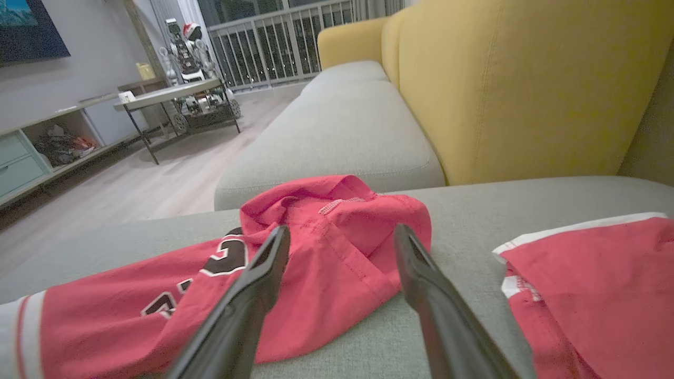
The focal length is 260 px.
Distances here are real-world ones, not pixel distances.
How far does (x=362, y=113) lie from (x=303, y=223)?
642mm

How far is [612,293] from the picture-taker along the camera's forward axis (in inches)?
5.94

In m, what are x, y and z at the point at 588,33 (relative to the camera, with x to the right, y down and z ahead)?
(0.327, -0.206, 0.323)

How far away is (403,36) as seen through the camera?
1.051m

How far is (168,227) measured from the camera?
16.11 inches

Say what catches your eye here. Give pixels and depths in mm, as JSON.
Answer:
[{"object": "yellow backrest", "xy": [527, 89], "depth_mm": 373}]

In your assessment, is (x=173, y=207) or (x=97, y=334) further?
(x=173, y=207)

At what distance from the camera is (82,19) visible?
79.72 inches

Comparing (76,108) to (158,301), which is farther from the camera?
(76,108)

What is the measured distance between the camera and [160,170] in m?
1.721

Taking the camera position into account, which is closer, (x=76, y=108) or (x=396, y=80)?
(x=396, y=80)

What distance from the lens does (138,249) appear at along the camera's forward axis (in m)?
0.366

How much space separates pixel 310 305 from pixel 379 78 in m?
1.364

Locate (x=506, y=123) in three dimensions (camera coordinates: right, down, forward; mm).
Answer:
(262, -104, 406)

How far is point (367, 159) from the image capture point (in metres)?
0.555

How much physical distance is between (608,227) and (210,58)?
10.229 feet

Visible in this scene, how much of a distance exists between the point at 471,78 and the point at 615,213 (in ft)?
0.857

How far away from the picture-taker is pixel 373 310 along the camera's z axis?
0.209 metres
